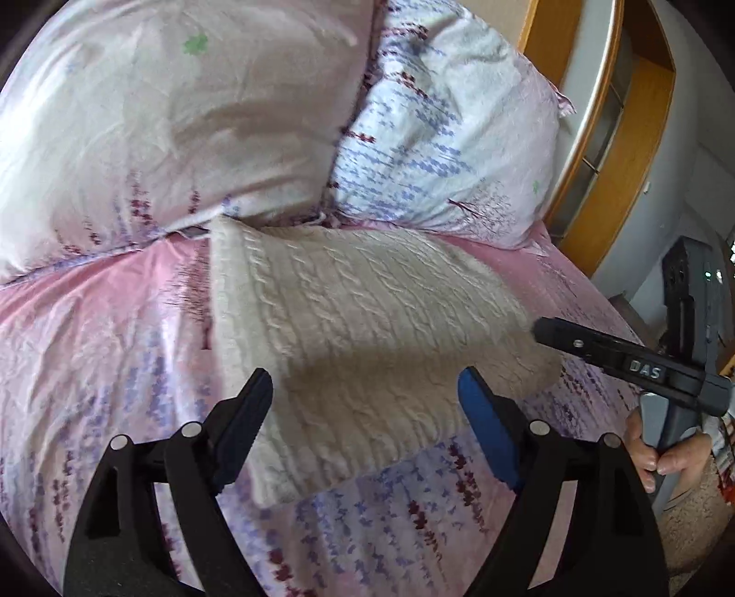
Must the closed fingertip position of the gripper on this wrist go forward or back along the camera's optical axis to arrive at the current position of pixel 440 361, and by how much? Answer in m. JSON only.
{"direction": "forward", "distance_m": 0.046}

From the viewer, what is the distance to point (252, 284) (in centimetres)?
16.5

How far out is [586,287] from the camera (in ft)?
1.566

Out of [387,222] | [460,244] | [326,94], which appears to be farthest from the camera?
[460,244]

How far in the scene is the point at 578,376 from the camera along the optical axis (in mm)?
260

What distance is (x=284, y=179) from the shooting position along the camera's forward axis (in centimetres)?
26.1

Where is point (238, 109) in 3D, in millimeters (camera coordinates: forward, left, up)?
(188, 112, 167)

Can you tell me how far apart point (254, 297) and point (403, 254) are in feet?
0.479

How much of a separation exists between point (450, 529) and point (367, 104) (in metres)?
0.403

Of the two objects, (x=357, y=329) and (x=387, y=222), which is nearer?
(x=357, y=329)

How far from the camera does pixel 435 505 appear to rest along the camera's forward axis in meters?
0.139

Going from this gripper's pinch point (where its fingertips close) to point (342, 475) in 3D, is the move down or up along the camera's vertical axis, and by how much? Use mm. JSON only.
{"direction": "down", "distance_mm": 48}

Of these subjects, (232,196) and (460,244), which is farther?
(460,244)

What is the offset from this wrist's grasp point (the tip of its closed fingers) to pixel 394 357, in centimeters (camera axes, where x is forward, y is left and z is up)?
(3.4, -1.7, 0.1)

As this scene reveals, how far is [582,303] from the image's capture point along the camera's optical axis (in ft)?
1.351

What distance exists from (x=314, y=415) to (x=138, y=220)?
0.246 meters

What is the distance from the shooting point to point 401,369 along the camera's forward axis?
0.163 m

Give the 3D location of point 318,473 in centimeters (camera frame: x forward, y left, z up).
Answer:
(11.0, 2.1, -7.9)

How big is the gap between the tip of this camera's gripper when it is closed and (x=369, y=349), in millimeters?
30

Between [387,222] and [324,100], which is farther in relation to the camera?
[387,222]

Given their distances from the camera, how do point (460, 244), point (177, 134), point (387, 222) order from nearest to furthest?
point (177, 134)
point (387, 222)
point (460, 244)

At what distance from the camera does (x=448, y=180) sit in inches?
12.84

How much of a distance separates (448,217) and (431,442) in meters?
0.308

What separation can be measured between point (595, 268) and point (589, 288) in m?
1.216

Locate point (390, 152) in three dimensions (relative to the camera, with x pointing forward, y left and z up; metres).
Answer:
(0.289, -0.028, 0.167)

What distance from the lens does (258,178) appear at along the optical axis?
24.4 cm

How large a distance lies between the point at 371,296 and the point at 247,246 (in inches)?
3.83
